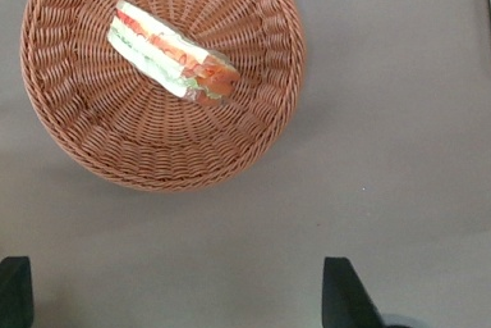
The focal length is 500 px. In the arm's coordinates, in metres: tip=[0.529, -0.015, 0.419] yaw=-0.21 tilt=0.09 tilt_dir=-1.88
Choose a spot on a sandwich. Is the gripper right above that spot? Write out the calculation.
Sandwich: pixel (173, 53)
Where the gripper would land: (205, 81)
Error right in the picture ≈ -0.029 m
Error up in the picture ≈ 0.026 m
Picture right, in the arm's axes = (cos(yaw), sin(yaw)) = (cos(-0.21), sin(-0.21)) = (0.978, -0.208)
Picture up, in the arm's axes = (-sin(yaw), cos(yaw)) = (0.208, 0.978)
Move = error right · picture right + error up · picture up = -0.029 · (0.978, -0.208) + 0.026 · (0.208, 0.978) = (-0.023, 0.031) m
Target = tip + move = (0.529, -0.015) + (-0.023, 0.031) = (0.506, 0.016) m
Length of the move = √((-0.023)² + 0.031²) = 0.039 m
Lined up (within 0.02 m)? 0.039 ≥ 0.02, so no
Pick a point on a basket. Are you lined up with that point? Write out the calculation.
Basket: pixel (68, 114)
Where the gripper would land: (205, 81)
Error right in the picture ≈ -0.155 m
Error up in the picture ≈ -0.053 m
Picture right, in the arm's axes = (cos(yaw), sin(yaw)) = (cos(-0.21), sin(-0.21)) = (0.978, -0.208)
Picture up, in the arm's axes = (-sin(yaw), cos(yaw)) = (0.208, 0.978)
Move = error right · picture right + error up · picture up = -0.155 · (0.978, -0.208) + (-0.053) · (0.208, 0.978) = (-0.163, -0.020) m
Target = tip + move = (0.529, -0.015) + (-0.163, -0.020) = (0.366, -0.035) m
Length of the move = √((-0.163)² + (-0.020)²) = 0.164 m
Lined up (within 0.02 m)? 0.164 ≥ 0.02, so no
